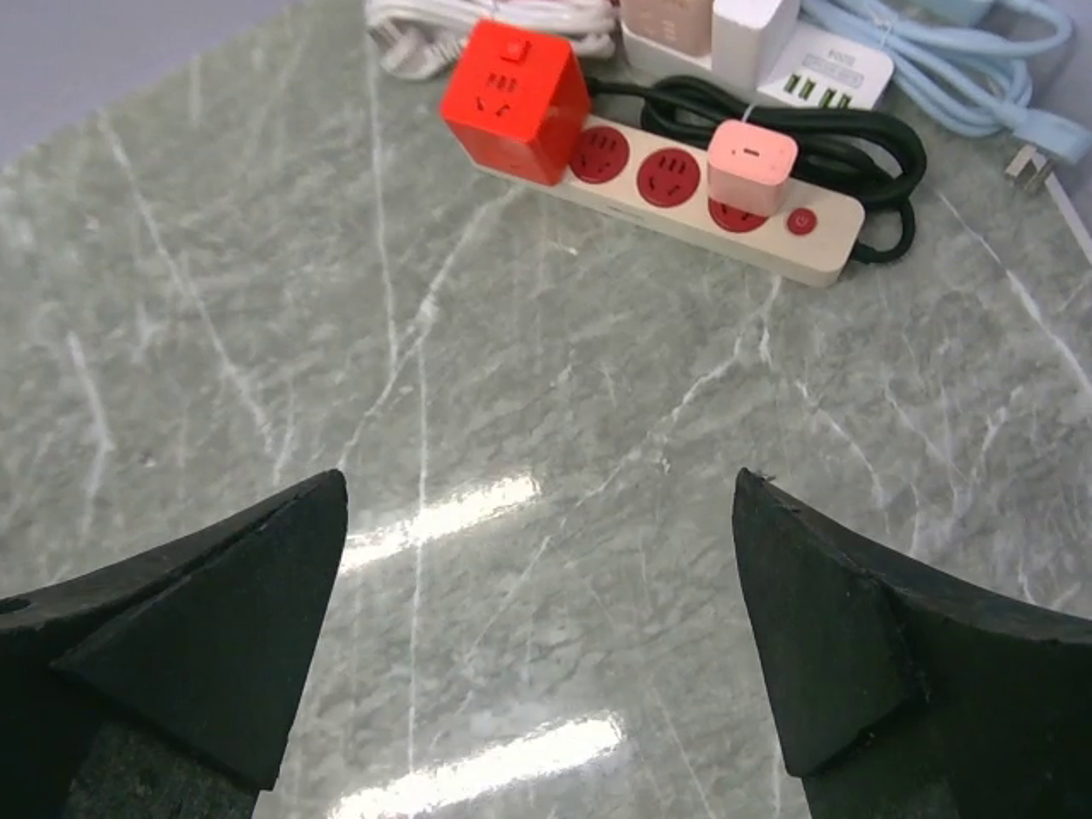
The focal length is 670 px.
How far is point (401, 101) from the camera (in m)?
0.47
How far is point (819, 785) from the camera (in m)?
0.10
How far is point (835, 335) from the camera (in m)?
0.39
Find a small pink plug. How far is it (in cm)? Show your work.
Pixel: (753, 164)
Edges: (735, 209), (759, 127)
Span in pixels = sqrt((759 - 735)**2 + (209 - 127)**2) = 85 px
Actual span ~ 4.7 cm
Distance from the camera = focal length * actual span / span in pixels = 670 * 4.7 / 85 = 37.0 cm
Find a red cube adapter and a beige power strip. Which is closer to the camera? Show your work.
Red cube adapter: pixel (514, 99), depth ~ 35.4 cm
Beige power strip: pixel (683, 185), depth ~ 39.1 cm
Compare the depths: 35.4 < 39.1
Closer to the camera: red cube adapter
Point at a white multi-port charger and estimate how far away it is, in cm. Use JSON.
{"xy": [802, 60], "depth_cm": 38.5}
